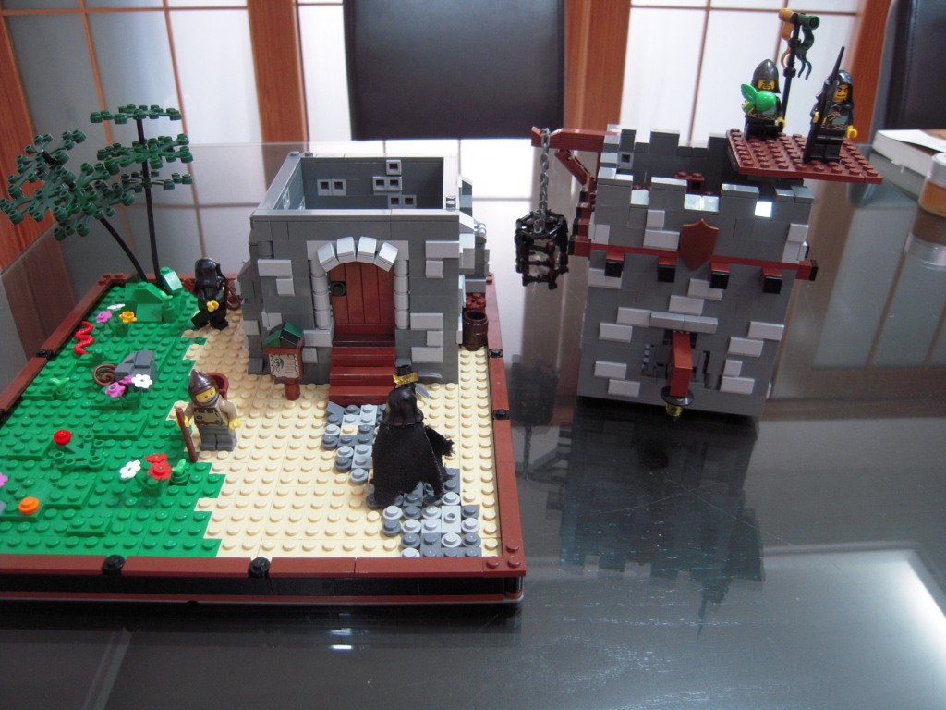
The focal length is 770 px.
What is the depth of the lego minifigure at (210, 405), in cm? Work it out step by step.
Edge pixels: (212, 373), (211, 451)
Physical span ~ 3.5 cm
Apparent span = sqrt((212 - 211)**2 + (451 - 373)**2) = 78 px
Distance = focal length * physical span / apparent span = 770 * 3.5 / 78 = 34.6 cm
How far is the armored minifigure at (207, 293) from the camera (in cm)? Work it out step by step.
Edge pixels: (211, 258), (209, 326)
Physical span ~ 3.9 cm
Apparent span = sqrt((211 - 209)**2 + (326 - 258)**2) = 68 px
Distance = focal length * physical span / apparent span = 770 * 3.9 / 68 = 44.2 cm
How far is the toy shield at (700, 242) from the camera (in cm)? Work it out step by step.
Edge pixels: (698, 220), (698, 268)
Physical span ~ 2.2 cm
Apparent span = 268 - 220 = 48 px
Distance = focal length * physical span / apparent span = 770 * 2.2 / 48 = 35.3 cm
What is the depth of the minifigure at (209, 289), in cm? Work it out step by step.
Edge pixels: (208, 257), (206, 326)
Physical span ~ 4.0 cm
Apparent span = sqrt((208 - 206)**2 + (326 - 257)**2) = 69 px
Distance = focal length * physical span / apparent span = 770 * 4.0 / 69 = 44.6 cm
